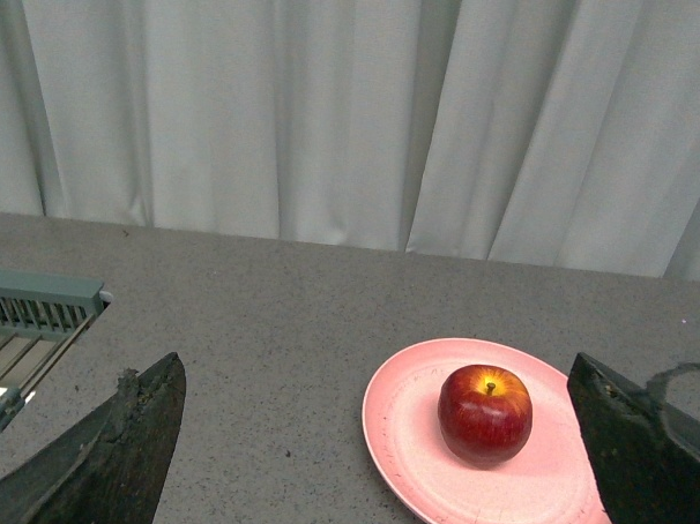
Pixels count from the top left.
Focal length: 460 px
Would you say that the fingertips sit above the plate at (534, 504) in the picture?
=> Yes.
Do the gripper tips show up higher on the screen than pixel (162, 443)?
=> Yes.
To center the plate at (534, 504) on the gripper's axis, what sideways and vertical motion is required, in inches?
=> Shift 6.2 inches right and 10.9 inches down.
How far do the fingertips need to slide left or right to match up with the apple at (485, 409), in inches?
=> For the apple at (485, 409): 4.5 inches right.
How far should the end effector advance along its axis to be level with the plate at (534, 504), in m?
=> That'd be 0.154 metres.
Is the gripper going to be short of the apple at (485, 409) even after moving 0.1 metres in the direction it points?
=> Yes.
